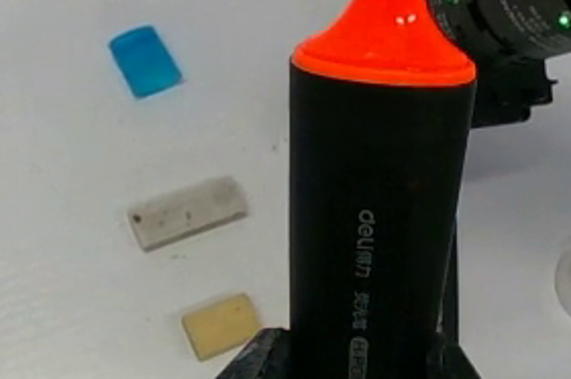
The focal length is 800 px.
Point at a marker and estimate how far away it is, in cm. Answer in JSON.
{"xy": [382, 86], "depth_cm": 11.0}
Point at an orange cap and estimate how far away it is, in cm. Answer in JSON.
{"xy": [386, 43], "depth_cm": 11.1}
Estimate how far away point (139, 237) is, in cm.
38.7
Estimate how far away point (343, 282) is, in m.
0.128
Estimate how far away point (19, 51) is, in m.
0.396
